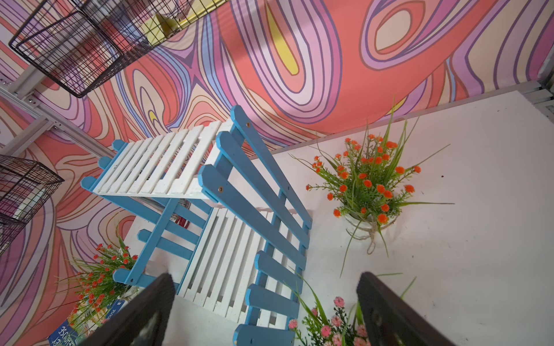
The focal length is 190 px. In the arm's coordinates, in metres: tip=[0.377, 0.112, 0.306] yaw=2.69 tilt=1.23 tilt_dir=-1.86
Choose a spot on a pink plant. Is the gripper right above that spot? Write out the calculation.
Pink plant: at (339, 302)
Going straight down, the gripper lands at: (331, 323)
Gap right in the picture ≈ 0.010 m
Gap up in the picture ≈ 0.019 m
Picture right, in the arm's axes = (cos(yaw), sin(yaw)) = (cos(2.69), sin(2.69)) = (-0.900, 0.436)
Picture up, in the arm's axes = (-sin(yaw), cos(yaw)) = (-0.436, -0.900)
Move = gap right × picture right + gap up × picture up = 0.010 × (-0.900, 0.436) + 0.019 × (-0.436, -0.900) = (-0.017, -0.013) m
New position = tip + move = (0.377, 0.112) + (-0.017, -0.013) = (0.360, 0.099) m
Distance to move = √((-0.017)² + (-0.013)²) = 0.021 m
Lined up (within 0.02 m)? 0.021 ≥ 0.02, so no
